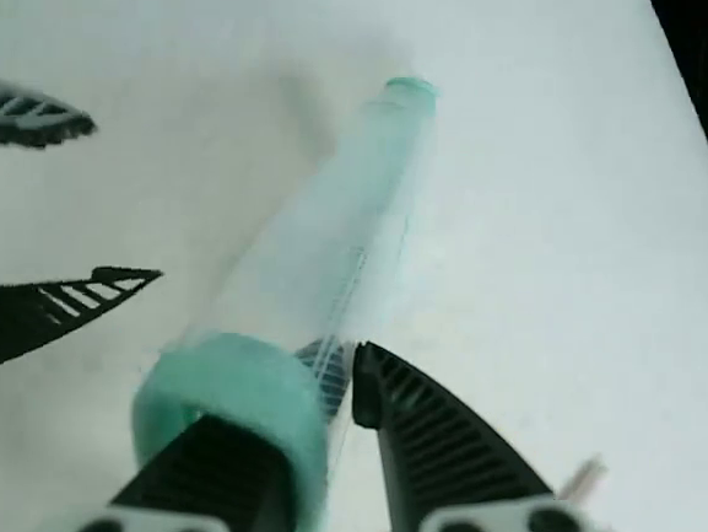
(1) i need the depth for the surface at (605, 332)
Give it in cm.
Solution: 35.3
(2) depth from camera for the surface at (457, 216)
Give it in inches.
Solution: 12.9
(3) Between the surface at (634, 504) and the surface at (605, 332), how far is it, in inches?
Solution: 4.6
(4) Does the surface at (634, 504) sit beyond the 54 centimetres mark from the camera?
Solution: no
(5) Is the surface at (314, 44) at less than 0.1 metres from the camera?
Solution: no
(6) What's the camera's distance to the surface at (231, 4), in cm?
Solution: 29.7
